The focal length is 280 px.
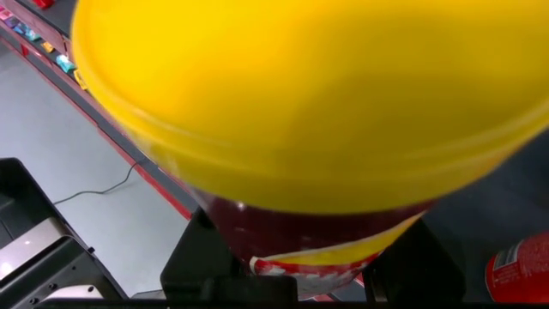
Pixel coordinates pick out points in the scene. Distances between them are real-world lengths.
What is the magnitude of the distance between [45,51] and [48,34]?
79.2 centimetres

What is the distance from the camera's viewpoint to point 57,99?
1.741 meters

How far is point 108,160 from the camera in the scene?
148.0 centimetres

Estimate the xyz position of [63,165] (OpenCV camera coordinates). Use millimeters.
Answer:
(-1126, 51, 1501)

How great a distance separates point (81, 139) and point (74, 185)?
11.23 inches

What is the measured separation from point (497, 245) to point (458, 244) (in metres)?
0.032

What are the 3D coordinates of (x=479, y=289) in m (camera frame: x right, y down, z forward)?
(0.167, 0.109, 0.227)

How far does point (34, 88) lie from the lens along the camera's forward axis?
71.43 inches

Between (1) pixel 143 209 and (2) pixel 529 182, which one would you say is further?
(1) pixel 143 209

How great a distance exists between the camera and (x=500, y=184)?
0.276 metres

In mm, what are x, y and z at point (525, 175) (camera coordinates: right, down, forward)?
(251, 20, 279)

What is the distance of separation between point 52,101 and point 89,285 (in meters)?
1.815

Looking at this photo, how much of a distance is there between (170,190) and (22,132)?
3.699 ft

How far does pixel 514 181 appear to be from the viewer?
27.7cm

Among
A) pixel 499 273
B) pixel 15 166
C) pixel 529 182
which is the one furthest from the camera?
pixel 15 166

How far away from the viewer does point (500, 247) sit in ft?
0.794

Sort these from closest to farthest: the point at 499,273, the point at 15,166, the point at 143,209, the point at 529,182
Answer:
the point at 499,273 → the point at 529,182 → the point at 15,166 → the point at 143,209

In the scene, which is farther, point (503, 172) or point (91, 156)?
point (91, 156)

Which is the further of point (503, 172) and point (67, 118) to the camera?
point (67, 118)

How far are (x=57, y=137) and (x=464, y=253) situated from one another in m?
1.960

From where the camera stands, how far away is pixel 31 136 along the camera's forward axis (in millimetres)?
1624

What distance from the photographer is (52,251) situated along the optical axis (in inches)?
16.60

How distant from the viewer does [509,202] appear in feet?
0.868
